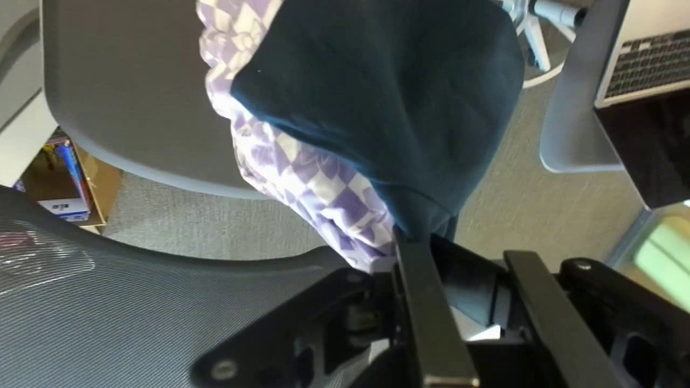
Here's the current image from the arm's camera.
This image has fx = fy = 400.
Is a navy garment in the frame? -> yes
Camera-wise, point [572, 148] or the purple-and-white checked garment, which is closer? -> the purple-and-white checked garment
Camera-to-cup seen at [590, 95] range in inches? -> cup not visible
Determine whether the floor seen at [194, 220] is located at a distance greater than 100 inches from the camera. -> no
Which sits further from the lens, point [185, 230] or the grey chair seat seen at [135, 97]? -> point [185, 230]
